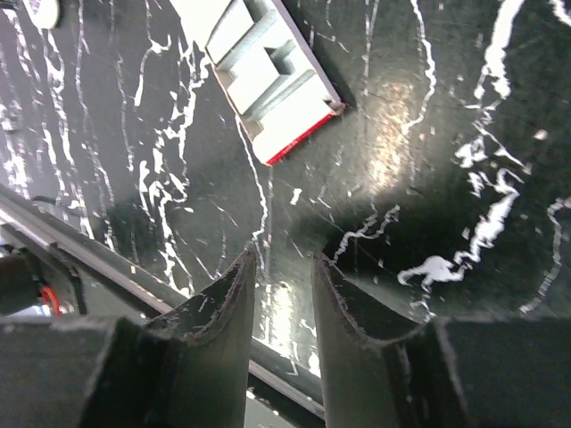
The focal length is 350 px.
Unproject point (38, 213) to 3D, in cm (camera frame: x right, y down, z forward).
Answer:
(-27.7, -0.5, 38.3)

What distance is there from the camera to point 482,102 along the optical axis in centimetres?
10.0

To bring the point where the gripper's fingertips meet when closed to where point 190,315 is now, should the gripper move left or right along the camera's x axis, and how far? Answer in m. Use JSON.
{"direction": "left", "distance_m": 0.022}

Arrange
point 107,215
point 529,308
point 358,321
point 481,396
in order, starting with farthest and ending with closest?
point 107,215 > point 529,308 > point 358,321 > point 481,396

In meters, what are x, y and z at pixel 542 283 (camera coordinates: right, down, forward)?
(0.076, 0.020, 0.104)

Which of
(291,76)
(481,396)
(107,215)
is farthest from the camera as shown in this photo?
(107,215)

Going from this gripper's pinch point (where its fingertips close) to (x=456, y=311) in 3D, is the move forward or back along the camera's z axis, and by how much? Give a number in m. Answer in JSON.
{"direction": "back", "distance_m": 0.027}

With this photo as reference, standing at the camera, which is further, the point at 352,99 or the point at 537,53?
the point at 352,99

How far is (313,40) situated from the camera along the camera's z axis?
126mm

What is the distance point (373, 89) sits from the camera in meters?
0.118

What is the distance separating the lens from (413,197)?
120 millimetres

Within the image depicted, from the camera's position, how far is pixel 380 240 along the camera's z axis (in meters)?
0.133

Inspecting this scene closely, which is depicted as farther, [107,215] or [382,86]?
[107,215]

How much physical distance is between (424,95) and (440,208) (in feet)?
0.120

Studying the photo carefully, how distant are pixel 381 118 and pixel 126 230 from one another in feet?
0.678

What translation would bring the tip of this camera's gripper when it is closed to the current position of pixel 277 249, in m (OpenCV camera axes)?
(-0.004, -0.004, 0.018)

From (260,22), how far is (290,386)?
0.187 meters

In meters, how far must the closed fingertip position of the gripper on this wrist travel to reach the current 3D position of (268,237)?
0.023

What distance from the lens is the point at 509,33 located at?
0.302 ft

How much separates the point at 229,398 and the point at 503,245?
0.091m

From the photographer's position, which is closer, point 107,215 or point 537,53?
point 537,53

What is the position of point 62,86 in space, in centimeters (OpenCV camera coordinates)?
(-16.5, -9.6, 25.1)

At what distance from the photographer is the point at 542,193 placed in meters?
0.097

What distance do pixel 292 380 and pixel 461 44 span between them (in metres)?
0.182

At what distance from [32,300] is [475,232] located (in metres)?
0.437

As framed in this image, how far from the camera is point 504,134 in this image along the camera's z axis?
0.099 metres

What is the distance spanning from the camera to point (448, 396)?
3.2 cm
